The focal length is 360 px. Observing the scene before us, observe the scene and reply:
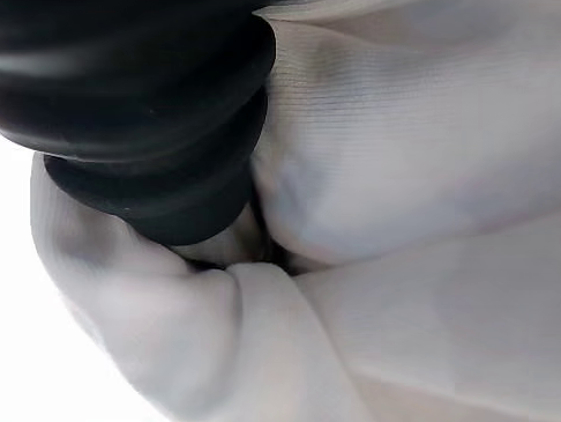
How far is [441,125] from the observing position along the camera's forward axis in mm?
68

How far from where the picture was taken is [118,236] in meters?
0.070

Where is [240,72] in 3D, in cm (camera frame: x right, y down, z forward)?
(-0.7, -2.3, 6.3)

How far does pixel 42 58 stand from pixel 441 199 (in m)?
0.071

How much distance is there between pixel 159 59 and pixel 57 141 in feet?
0.067

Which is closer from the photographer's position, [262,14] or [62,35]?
[62,35]

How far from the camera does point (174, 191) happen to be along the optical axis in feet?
0.203

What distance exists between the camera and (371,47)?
0.066 m

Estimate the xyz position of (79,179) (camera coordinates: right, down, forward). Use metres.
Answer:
(-0.034, -0.005, 0.063)

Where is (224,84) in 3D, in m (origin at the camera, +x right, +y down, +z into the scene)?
(-0.009, -0.021, 0.062)

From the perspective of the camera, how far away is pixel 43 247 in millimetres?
65

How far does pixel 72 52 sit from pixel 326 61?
4.1cm

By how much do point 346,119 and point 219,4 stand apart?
0.029 metres

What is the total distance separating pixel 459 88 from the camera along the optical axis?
0.067 metres

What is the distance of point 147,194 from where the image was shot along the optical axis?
0.062 metres

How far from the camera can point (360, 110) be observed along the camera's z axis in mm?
67

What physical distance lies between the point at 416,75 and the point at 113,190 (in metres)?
0.056

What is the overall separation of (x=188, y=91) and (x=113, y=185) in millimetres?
20

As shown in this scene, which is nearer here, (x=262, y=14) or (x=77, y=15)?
(x=77, y=15)

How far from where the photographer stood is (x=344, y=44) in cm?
6.6
